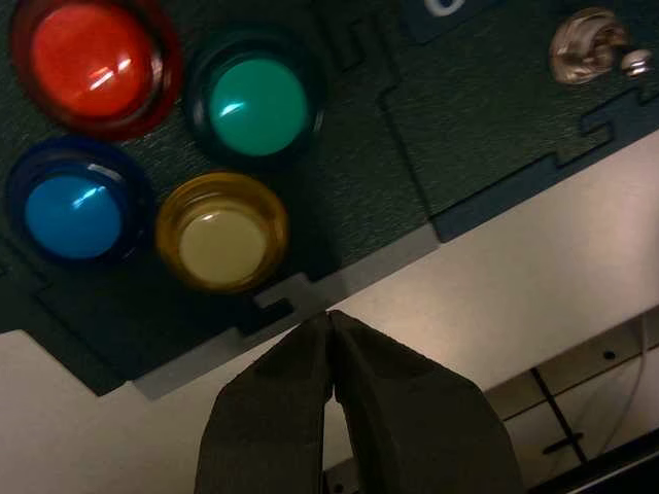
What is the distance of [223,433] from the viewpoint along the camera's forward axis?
0.07 meters

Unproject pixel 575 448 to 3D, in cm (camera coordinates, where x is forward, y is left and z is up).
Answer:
(48.3, -25.8, -21.3)

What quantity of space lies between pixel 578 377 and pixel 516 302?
236 mm

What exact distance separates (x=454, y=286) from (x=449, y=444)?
195 millimetres

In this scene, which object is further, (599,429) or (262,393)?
(599,429)

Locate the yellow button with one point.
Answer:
(220, 248)

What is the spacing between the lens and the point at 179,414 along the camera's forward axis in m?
0.26

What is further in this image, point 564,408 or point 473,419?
point 564,408

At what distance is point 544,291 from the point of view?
275mm

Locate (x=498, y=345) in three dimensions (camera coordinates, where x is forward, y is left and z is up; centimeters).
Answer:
(28.7, -10.6, -6.2)

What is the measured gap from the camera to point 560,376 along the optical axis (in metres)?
0.45

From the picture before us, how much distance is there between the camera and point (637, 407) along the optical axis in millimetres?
470

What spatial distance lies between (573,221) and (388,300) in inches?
4.37

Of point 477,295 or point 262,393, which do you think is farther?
point 477,295

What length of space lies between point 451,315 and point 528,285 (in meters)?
0.05

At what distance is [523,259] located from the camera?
0.26 metres

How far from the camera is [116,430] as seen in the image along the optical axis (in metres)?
0.26

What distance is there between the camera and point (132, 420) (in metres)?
0.26
